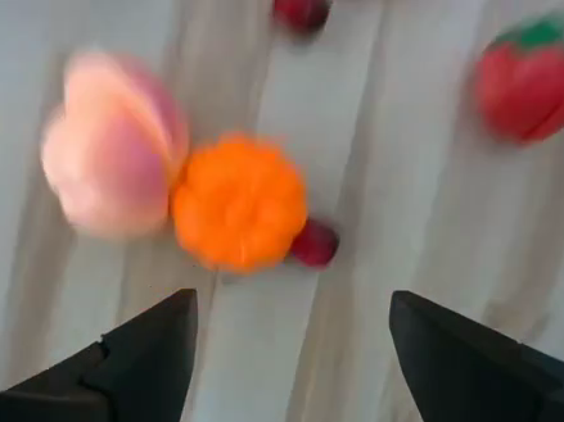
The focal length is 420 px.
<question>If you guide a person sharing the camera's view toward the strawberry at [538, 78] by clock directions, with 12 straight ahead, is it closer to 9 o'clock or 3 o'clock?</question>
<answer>3 o'clock</answer>
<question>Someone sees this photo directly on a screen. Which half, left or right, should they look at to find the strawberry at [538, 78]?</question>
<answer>right</answer>
